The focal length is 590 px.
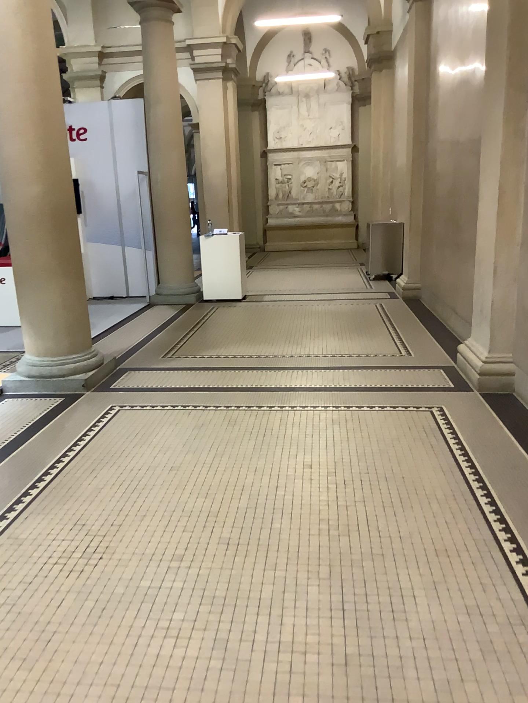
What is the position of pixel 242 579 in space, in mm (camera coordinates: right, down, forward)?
(-83, 937, 2326)

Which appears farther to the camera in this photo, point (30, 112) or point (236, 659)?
point (30, 112)

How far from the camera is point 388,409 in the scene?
161 inches

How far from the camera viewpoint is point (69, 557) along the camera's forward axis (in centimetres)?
251

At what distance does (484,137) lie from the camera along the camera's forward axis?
4.25 metres

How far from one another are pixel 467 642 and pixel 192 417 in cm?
251

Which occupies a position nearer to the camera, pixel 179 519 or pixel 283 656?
pixel 283 656

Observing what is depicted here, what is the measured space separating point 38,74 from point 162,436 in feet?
9.45

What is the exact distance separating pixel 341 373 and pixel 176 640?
298 cm

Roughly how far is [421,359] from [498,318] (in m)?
0.74

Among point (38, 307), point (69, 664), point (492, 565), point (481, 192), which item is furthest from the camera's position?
point (38, 307)

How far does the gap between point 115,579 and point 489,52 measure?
4023 millimetres

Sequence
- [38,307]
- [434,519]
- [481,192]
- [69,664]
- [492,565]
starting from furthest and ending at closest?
[38,307] → [481,192] → [434,519] → [492,565] → [69,664]

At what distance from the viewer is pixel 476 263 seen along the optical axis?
4516 millimetres

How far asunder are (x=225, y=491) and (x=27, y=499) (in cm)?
102

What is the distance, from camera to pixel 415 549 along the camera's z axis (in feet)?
8.12

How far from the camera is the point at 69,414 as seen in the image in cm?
422

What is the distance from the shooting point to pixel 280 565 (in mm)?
2404

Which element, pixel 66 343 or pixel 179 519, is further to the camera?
pixel 66 343

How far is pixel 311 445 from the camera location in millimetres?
3584

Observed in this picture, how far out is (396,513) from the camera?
276 cm

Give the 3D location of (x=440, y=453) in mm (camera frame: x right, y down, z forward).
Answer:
(1021, 631, 3377)

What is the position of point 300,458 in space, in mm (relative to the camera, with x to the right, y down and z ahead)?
(214, 667, 3400)
